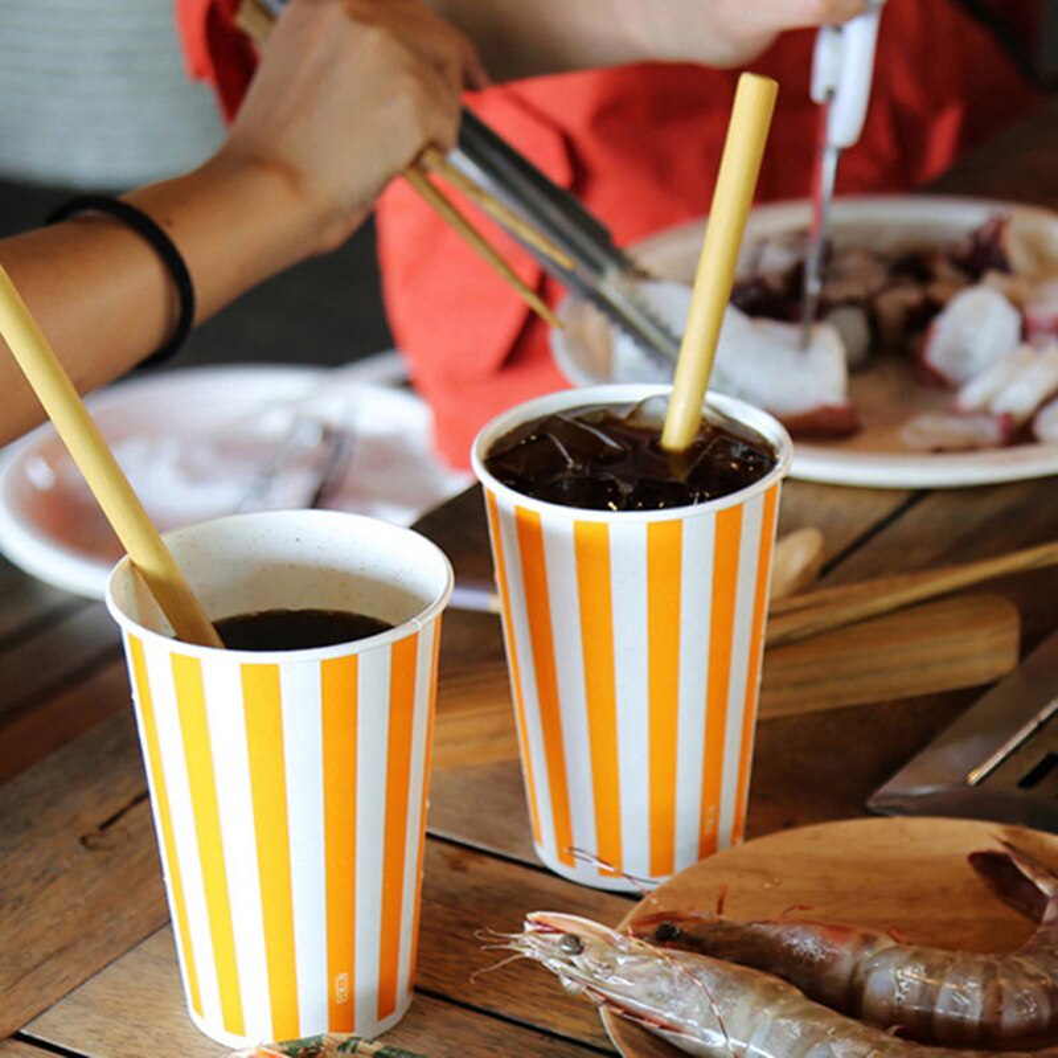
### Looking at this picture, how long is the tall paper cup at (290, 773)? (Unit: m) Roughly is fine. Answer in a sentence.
A ruler laid along the tall paper cup at (290, 773) would read about 0.14 metres.

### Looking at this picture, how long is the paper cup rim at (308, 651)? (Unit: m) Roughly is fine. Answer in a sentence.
A ruler laid along the paper cup rim at (308, 651) would read about 0.09 metres.

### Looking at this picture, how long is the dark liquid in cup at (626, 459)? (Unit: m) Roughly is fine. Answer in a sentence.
A ruler laid along the dark liquid in cup at (626, 459) would read about 0.08 metres.

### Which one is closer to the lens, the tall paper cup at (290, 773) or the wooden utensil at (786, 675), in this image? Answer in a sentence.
Of the wooden utensil at (786, 675) and the tall paper cup at (290, 773), the one nearer the lens is the tall paper cup.

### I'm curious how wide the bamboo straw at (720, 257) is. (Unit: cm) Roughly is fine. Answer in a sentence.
The bamboo straw at (720, 257) measures 1 centimetre across.

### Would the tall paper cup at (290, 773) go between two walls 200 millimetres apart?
Yep.

